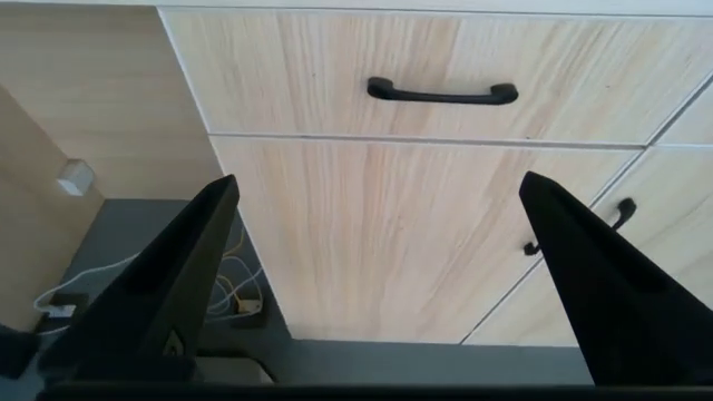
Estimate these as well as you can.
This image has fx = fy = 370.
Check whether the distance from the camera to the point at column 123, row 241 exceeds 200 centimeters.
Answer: no
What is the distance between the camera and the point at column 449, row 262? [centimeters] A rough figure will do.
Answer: 61 centimeters
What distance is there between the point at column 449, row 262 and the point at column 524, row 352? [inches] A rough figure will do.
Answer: 26 inches
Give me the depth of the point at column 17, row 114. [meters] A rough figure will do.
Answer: 1.00 meters
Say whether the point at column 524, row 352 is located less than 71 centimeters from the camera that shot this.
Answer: no
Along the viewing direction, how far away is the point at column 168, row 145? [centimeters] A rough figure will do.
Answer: 116 centimeters
